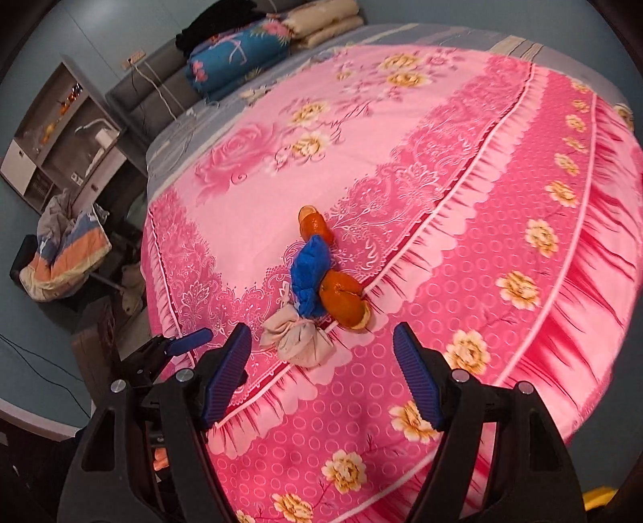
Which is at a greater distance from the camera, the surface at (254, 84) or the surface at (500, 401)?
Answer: The surface at (254, 84) is further away.
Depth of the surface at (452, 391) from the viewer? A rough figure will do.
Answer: Around 7cm.
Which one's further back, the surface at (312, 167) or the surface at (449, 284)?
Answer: The surface at (312, 167) is more distant.
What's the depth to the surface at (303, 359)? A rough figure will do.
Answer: Close to 24cm.
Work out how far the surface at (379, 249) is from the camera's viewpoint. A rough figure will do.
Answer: Close to 30cm.
